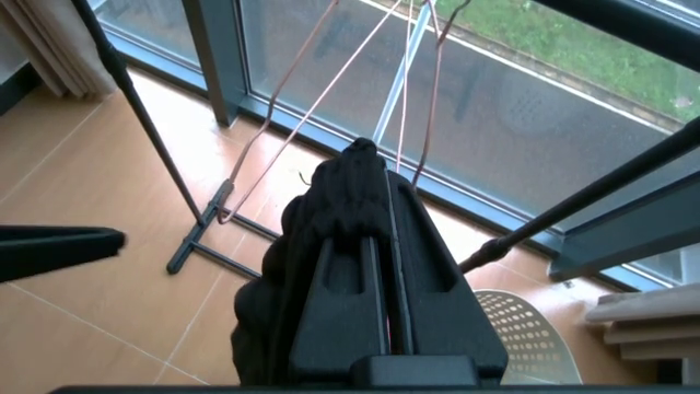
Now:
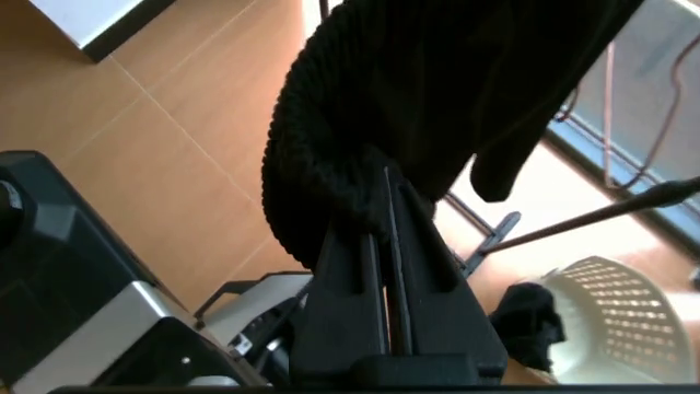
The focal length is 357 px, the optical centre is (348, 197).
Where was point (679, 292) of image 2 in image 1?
[543, 289]
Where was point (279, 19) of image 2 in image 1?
[116, 133]
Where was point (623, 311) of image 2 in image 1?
[511, 326]
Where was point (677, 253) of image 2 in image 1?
[530, 255]
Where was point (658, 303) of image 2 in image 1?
[532, 313]
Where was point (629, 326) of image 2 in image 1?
[520, 339]
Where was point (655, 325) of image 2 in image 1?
[536, 332]
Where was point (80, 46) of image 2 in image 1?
out of view
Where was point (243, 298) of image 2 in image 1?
out of view
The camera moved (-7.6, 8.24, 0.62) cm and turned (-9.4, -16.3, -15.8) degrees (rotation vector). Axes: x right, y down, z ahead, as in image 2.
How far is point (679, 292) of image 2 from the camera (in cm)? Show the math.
In image 1: (543, 289)
Lens distortion: small
Without the rotation = (543, 289) rotated by (9.4, 16.3, 15.8) degrees = (655, 314)
Parallax in x = 655 - 679 = -24 px
Pixels from centre = 655 - 348 = 307 px
Depth = (focal length * move right - pixels from centre * move ahead) / parallax = (357 * (-7.6) - 307 * 0.62) / (-24) = (-2713.2 - 190.34) / (-24) = -2903.54 / (-24) = 121.0 cm
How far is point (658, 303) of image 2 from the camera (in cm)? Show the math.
In image 1: (532, 313)
Lens distortion: small
Without the rotation = (532, 313) rotated by (9.4, 16.3, 15.8) degrees = (630, 334)
Parallax in y = 334 - 303 = 31 px
Pixels from centre = 334 - 197 = 137 px
Depth = (focal length * move down - pixels from centre * move ahead) / parallax = (357 * 8.24 - 137 * 0.62) / 31 = (2941.68 - 84.94) / 31 = 2856.74 / 31 = 92.2 cm
